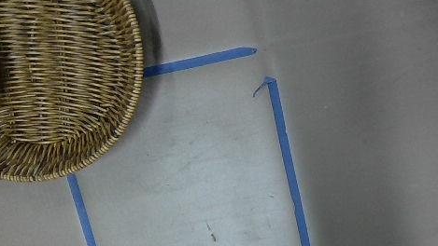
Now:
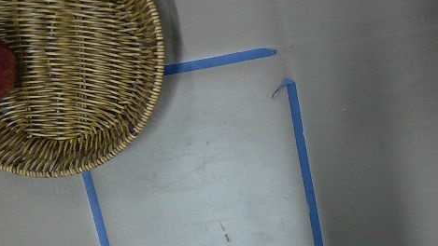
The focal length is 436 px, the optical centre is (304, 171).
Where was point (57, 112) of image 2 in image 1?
[40, 116]
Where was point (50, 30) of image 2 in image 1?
[31, 35]
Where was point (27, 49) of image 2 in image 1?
[9, 55]
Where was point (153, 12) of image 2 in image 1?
[130, 14]
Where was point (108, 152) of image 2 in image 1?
[91, 155]
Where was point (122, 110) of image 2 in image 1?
[104, 113]
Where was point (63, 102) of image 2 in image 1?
[46, 107]
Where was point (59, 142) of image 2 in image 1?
[43, 146]
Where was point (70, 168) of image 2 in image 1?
[53, 171]
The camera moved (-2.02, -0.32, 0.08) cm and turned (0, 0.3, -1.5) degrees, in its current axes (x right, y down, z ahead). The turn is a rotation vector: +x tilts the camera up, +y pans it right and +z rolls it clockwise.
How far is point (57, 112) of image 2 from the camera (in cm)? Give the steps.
Match in image 1: (40, 116)
Lens distortion: small
Corrected for the turn = (40, 116) rotated by (0, -0.3, 1.5) degrees = (38, 109)
Shift in x = 38 - 57 = -19 px
Pixels from centre = 38 - 304 = -266 px
Depth = (focal length * move right - pixels from centre * move ahead) / shift = (436 * (-2.02) - (-266) * 0.08) / (-19) = (-880.72 - (-21.28)) / (-19) = -859.44 / (-19) = 45.2 cm
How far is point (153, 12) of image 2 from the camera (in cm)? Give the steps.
Match in image 1: (130, 14)
Lens distortion: small
Corrected for the turn = (130, 14) rotated by (0, -0.3, 1.5) degrees = (132, 9)
Shift in x = 132 - 153 = -21 px
Pixels from centre = 132 - 304 = -172 px
Depth = (focal length * move right - pixels from centre * move ahead) / shift = (436 * (-2.02) - (-172) * 0.08) / (-21) = (-880.72 - (-13.76)) / (-21) = -866.96 / (-21) = 41.3 cm
